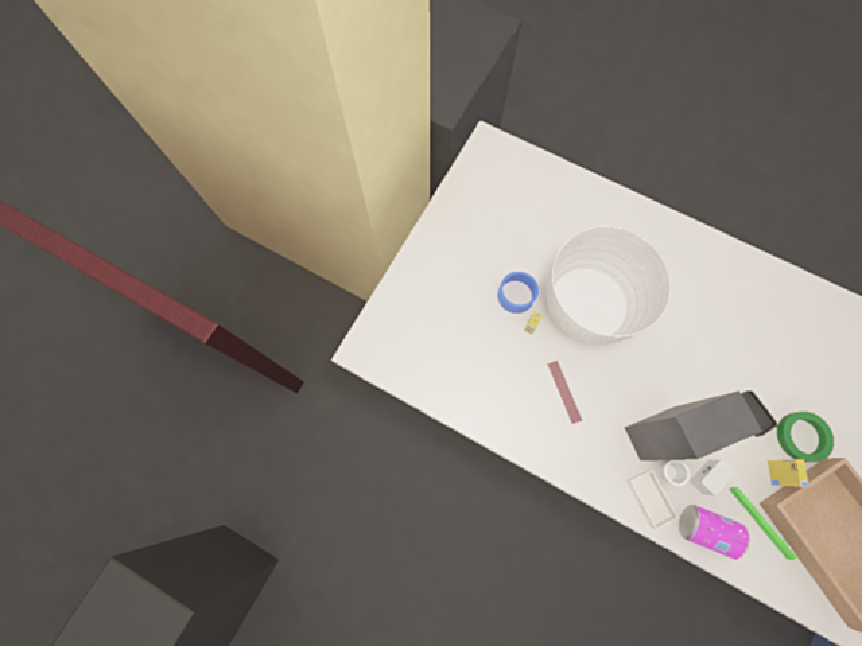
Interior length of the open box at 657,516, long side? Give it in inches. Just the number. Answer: 4.0
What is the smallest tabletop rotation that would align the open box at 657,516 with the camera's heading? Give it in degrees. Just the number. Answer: 24
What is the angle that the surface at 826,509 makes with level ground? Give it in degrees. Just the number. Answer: 0
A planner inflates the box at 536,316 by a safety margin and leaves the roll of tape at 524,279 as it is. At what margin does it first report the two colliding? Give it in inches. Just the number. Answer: 0.7
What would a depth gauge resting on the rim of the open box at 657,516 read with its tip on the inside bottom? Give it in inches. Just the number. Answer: 0.9
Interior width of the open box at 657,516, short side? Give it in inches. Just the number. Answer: 1.9
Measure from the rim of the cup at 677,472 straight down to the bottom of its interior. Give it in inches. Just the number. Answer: 1.5
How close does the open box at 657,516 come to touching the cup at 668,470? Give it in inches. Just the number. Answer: 0.5
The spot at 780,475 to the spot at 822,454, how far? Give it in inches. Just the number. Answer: 4.6
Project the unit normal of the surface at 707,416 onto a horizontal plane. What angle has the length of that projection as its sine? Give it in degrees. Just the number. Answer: 0
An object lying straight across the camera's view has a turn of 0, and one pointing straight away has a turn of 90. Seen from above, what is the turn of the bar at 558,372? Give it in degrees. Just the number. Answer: 71
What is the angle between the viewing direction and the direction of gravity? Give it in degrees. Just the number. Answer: 16
